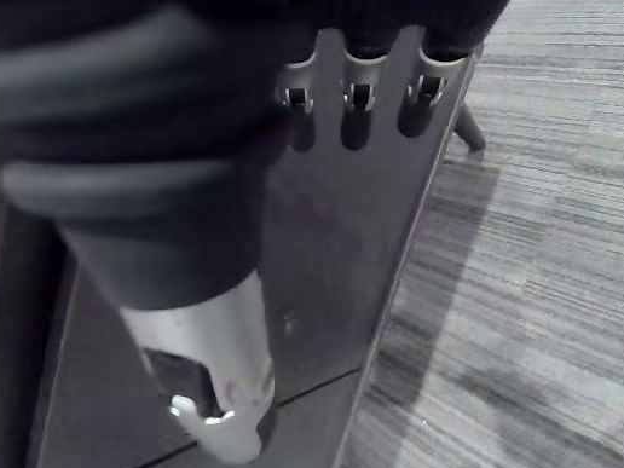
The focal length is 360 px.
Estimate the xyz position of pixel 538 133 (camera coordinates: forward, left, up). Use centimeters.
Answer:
(56.0, -34.2, 15.2)

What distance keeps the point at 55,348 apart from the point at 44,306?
0.02 meters

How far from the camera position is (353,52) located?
0.401 ft

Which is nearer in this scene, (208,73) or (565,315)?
(208,73)

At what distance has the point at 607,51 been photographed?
0.52 meters

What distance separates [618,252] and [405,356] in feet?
1.15

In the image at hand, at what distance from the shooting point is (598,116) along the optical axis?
0.52m

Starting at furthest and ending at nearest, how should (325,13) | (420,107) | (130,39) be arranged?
(420,107), (325,13), (130,39)

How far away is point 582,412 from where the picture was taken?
50.2 centimetres

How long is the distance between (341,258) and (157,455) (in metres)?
0.21

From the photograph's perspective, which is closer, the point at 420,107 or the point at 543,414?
the point at 420,107

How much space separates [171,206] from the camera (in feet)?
0.16

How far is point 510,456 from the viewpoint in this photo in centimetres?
54.9

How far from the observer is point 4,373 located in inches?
5.78

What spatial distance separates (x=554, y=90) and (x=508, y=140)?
0.298 feet

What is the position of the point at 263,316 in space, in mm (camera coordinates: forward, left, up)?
(72, 10, -16)

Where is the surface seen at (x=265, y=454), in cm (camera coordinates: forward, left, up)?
(33.8, 4.4, -20.6)

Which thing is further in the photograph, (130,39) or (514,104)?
(514,104)

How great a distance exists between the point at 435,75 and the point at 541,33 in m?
0.59

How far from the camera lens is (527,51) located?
0.58 meters

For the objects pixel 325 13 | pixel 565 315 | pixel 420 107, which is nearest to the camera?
pixel 325 13

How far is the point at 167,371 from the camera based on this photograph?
61 millimetres

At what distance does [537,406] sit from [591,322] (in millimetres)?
145
